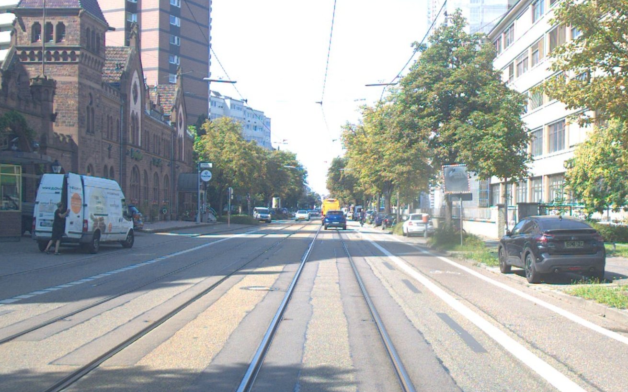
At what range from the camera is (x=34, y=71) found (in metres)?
45.5

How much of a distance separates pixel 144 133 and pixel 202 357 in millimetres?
54912

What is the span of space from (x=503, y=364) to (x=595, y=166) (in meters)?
27.4

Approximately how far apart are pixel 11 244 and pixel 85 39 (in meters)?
19.5

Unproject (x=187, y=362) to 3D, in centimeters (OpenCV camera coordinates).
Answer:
(-128, 161, 791)

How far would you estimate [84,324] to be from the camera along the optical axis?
1046 cm

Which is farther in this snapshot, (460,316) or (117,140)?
(117,140)

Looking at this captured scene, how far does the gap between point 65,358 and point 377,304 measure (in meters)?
6.20

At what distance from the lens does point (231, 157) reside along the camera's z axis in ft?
263

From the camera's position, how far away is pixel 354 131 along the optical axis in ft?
239

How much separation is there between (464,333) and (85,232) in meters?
19.2

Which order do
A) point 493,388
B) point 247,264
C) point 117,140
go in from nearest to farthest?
point 493,388 → point 247,264 → point 117,140

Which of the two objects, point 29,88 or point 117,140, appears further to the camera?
point 117,140

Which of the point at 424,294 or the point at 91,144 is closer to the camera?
the point at 424,294

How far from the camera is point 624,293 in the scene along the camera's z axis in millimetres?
14082

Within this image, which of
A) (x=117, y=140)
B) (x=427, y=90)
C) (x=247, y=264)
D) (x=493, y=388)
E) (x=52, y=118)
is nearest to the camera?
(x=493, y=388)

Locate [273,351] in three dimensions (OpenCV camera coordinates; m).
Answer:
(-0.45, 1.66, 8.67)

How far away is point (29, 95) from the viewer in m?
45.4

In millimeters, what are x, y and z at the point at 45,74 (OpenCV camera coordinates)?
(-14290, -6142, 42038)

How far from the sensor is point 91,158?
1836 inches

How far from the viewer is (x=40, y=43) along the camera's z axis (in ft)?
148

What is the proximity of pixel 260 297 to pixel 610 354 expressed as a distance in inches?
271

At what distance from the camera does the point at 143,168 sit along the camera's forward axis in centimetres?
5864
